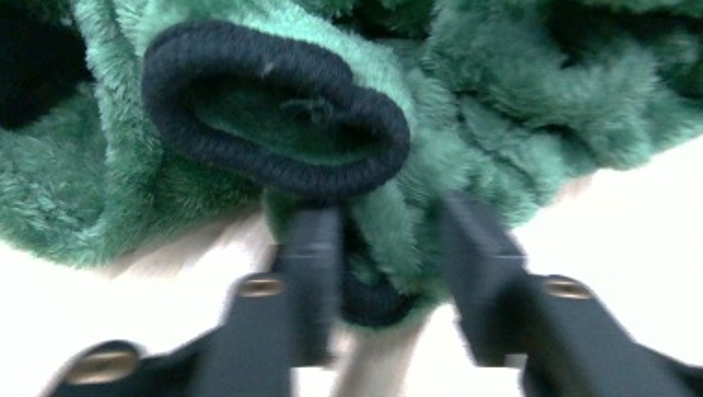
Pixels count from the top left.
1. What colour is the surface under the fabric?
The surface is white or very pale.
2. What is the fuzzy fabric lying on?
The fuzzy fabric is lying on a pale surface.
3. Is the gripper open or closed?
Partly open
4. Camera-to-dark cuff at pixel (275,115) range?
8.5 centimeters.
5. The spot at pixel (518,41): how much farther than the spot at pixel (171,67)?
3.8 centimeters.
